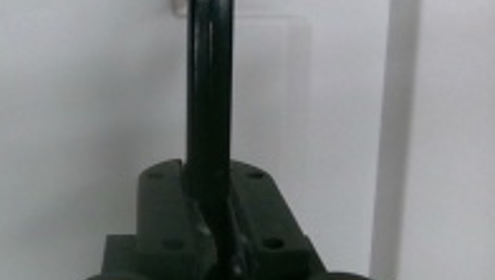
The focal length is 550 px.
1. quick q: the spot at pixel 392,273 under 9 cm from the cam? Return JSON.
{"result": false}
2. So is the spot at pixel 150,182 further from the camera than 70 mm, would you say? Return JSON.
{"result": true}
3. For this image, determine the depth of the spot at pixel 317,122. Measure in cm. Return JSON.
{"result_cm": 19.8}
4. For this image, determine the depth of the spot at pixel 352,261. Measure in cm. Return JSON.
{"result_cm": 21.1}
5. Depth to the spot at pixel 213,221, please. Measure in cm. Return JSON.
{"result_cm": 9.5}
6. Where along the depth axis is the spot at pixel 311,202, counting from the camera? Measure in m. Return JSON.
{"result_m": 0.202}
